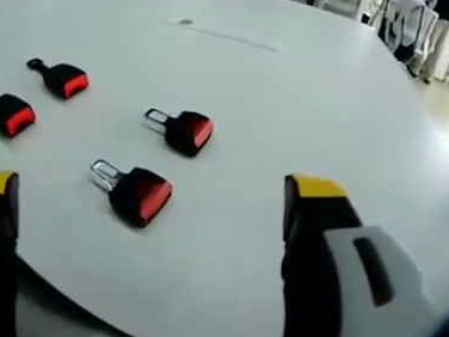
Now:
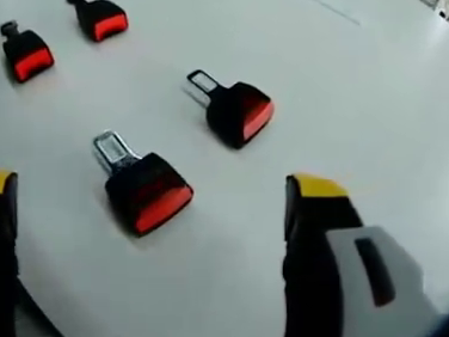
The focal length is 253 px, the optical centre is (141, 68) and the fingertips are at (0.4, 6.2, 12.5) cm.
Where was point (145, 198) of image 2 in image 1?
[141, 195]
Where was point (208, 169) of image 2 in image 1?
[176, 173]
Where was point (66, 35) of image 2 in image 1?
[38, 95]
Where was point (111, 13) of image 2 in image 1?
[74, 75]
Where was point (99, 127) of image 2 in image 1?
[89, 160]
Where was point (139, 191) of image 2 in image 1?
[136, 191]
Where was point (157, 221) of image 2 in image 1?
[153, 211]
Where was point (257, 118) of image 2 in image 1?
[201, 133]
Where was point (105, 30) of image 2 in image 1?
[72, 89]
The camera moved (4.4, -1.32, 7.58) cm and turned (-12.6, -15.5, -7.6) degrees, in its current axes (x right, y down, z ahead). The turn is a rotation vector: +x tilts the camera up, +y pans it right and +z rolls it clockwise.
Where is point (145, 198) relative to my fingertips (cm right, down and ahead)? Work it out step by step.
Match in image 1: (141, 195)
Lens distortion: noticeable, but triangulation still works here
Without the rotation = (141, 195) rotated by (12.6, 15.5, 7.6) degrees = (196, 137)
Shift in y = 137 − 198 = -61 px
Pixels from centre = 137 − 68 = 69 px
Depth = (focal length × move down − pixels from centre × move ahead) ÷ shift = (253 × (-1.32) − 69 × 7.58) ÷ (-61) = (-333.96 − 523.02) ÷ (-61) = -856.98 ÷ (-61) = 14.0 cm
Right of the camera ≈ 0.3 cm
Down from the camera ≈ 8.0 cm
Offset = (right, down, depth) − fingertips = (0.3, 8.0, 14.0) − (0.4, 6.2, 12.5) = (-0.1, 1.8, 1.5) cm
Between the fingers? maybe
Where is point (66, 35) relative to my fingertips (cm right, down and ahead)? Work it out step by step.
Match in image 1: (38, 95)
Lens distortion: too large to triangulate
Estimated depth ≈ 33.1 cm
Right of the camera ≈ -10.2 cm
Down from the camera ≈ -4.5 cm
Offset = (right, down, depth) − fingertips = (-10.2, -4.5, 33.1) − (0.4, 6.2, 12.5) = (-10.6, -10.7, 20.6) cm
Between the fingers? no
